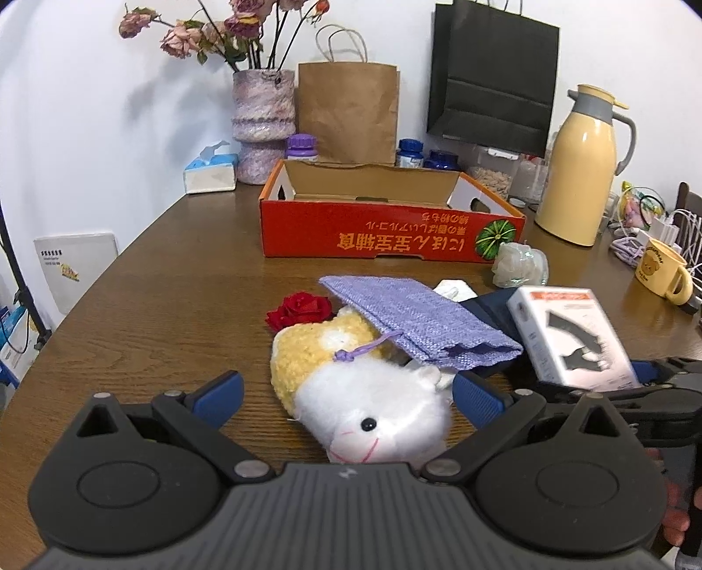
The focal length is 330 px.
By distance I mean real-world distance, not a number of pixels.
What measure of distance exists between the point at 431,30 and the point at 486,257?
0.548 meters

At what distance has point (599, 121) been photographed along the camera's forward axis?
0.397 m

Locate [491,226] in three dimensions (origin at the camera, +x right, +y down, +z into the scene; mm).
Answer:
(173, -81, 366)

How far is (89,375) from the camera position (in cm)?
20.0

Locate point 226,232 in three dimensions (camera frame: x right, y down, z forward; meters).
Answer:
(-0.170, -0.084, 0.428)

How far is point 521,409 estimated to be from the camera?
0.082m

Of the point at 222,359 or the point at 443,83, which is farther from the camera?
the point at 443,83

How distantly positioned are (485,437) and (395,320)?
11.9 cm

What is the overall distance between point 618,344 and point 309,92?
0.659 metres

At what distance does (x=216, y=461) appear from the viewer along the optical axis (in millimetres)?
60

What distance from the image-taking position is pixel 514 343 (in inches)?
7.45

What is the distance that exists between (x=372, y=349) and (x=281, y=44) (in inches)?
27.28

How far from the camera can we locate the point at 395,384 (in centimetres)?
14.5

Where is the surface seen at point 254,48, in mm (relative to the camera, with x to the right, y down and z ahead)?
(-178, -460, 470)

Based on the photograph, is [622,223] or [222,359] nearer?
[222,359]

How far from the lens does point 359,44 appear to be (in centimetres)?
55.4

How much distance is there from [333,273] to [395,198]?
281 mm

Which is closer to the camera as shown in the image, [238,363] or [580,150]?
[238,363]

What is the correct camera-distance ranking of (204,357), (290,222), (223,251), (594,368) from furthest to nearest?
1. (223,251)
2. (290,222)
3. (204,357)
4. (594,368)

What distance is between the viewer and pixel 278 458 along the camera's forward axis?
0.174m

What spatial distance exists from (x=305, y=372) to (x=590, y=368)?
199 millimetres

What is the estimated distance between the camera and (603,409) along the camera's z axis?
70 millimetres

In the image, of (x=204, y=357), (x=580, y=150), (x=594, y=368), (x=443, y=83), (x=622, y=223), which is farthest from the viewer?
(x=622, y=223)
